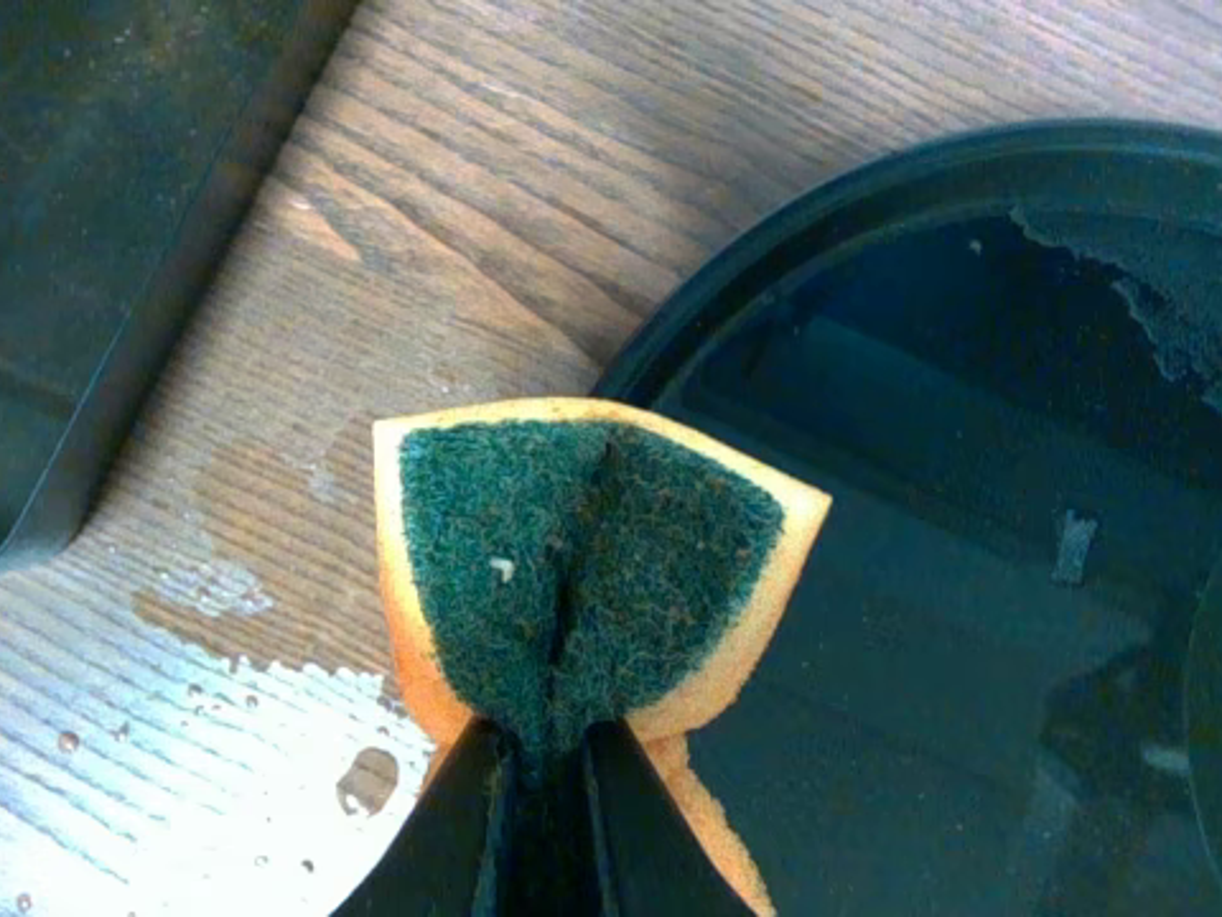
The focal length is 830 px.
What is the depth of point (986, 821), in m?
0.23
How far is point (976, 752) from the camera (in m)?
0.23
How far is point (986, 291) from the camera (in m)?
0.24
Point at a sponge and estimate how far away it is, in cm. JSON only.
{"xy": [596, 543], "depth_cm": 9.7}
